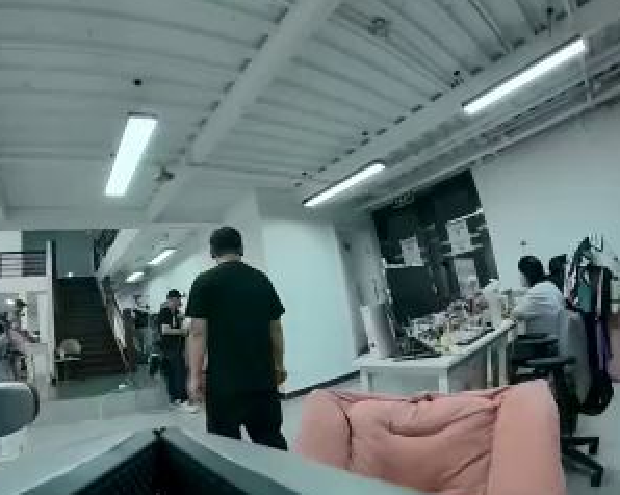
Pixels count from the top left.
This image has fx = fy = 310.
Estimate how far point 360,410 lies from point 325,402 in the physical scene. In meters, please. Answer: Close to 0.104 meters.
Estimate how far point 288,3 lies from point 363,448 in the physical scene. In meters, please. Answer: Close to 2.410 meters.
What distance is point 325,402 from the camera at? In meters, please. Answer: Maybe 0.910 meters.
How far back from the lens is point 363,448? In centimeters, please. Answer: Close to 81.5 centimeters.
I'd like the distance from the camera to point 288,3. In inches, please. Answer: Point 288,3 sits about 75.4 inches away.
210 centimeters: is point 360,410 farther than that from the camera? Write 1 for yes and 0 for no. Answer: 0
